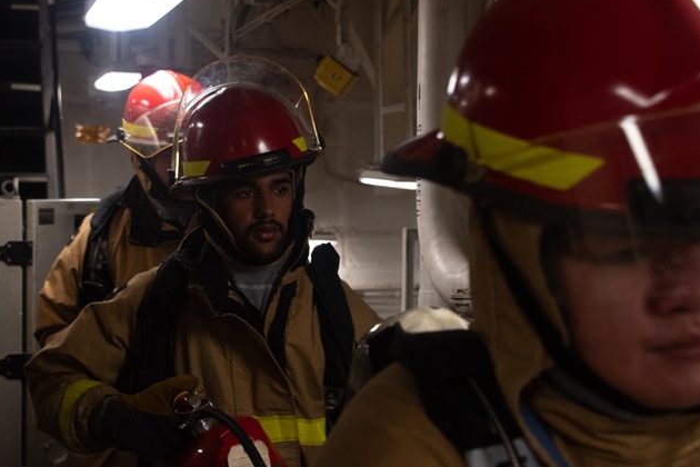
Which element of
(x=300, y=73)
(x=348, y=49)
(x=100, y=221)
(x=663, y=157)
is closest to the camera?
(x=663, y=157)

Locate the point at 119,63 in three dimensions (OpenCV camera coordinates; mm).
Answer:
(-1750, -1286, 6519)

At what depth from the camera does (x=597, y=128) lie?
982 mm

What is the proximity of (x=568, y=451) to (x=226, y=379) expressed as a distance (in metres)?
1.60

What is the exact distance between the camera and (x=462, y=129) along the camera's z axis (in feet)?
3.66

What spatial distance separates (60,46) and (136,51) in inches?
46.0

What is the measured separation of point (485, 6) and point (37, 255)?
2.84m

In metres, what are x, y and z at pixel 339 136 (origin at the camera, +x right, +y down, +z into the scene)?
(-0.11, -1.00, 8.93)

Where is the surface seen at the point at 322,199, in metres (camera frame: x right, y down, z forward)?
(-0.28, -0.35, 9.00)

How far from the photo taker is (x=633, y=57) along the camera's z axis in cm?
100

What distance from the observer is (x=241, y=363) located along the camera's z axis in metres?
2.57

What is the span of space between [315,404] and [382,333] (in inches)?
51.1

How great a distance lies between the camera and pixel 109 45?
8190mm

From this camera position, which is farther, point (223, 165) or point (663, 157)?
point (223, 165)

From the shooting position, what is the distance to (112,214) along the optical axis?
419cm

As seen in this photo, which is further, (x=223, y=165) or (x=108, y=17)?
(x=108, y=17)

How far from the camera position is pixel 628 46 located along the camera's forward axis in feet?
3.32

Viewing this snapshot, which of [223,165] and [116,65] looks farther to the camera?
[116,65]

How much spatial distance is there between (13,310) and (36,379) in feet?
7.42

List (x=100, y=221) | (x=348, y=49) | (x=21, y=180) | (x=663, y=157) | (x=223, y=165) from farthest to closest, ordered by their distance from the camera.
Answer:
(x=348, y=49) → (x=21, y=180) → (x=100, y=221) → (x=223, y=165) → (x=663, y=157)

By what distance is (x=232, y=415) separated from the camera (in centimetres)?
251

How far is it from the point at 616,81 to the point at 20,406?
173 inches

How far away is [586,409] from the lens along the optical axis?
1076mm
